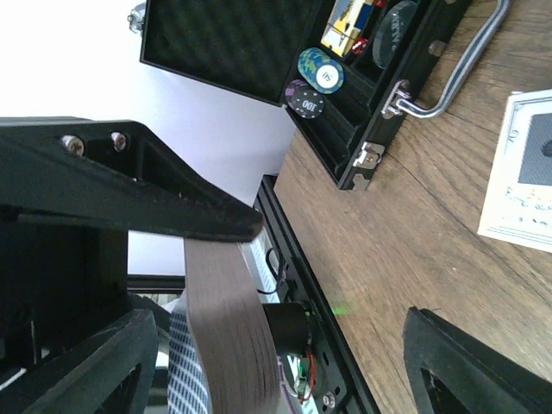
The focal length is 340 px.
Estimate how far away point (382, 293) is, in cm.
31.9
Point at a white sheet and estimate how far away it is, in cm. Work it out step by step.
Position in the image: (517, 198)
Edge pixels: (514, 92), (514, 243)
Size in pixels = 243 − 92 = 151 px
Actual size ≈ 9.2 cm
Depth = focal length × actual size ÷ size in pixels = 340 × 9.2 ÷ 151 = 20.7 cm
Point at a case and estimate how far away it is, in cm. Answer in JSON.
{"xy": [250, 52], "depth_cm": 46.2}
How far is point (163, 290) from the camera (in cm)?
66.7
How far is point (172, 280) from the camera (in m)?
0.694
